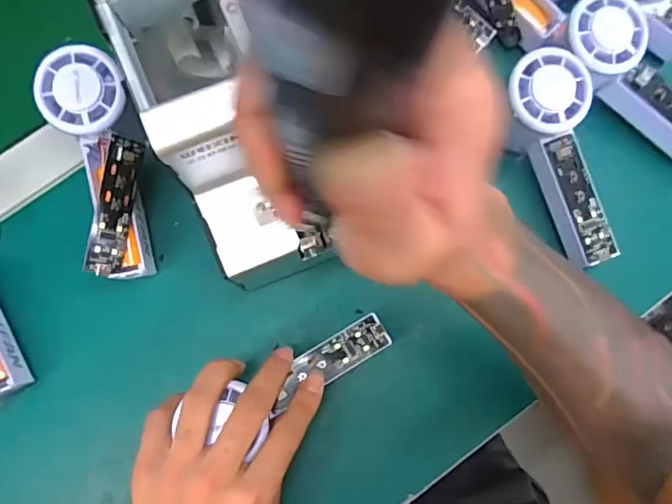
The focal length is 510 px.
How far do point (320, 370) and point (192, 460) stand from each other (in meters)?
0.096

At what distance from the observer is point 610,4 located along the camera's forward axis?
1.176 feet

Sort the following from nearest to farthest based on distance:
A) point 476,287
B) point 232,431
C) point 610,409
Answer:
point 476,287
point 610,409
point 232,431

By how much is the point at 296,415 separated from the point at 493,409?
148 mm

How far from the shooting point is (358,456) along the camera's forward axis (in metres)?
0.363

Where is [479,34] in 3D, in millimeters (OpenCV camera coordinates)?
(107, -159, 391)

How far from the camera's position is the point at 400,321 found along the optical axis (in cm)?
38.0

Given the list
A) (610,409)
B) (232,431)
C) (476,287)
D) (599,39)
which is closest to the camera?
(476,287)

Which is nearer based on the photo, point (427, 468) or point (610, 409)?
point (610, 409)

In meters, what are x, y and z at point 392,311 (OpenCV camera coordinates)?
(0.043, 0.046, 0.380)

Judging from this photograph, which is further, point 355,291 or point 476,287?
point 355,291

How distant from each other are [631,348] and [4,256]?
0.420 meters

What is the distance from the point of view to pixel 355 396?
37.1 cm

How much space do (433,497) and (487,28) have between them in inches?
15.81

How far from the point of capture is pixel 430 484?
0.353 m

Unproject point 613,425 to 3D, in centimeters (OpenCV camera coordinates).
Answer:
(15.5, 9.7, 26.7)

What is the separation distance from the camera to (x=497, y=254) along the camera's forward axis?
20.4cm

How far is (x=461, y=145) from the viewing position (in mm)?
141

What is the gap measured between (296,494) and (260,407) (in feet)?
0.324

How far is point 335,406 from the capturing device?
36.8 centimetres

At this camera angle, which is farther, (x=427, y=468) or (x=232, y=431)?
(x=427, y=468)

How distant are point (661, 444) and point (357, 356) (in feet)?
0.614

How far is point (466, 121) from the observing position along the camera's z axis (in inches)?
5.43
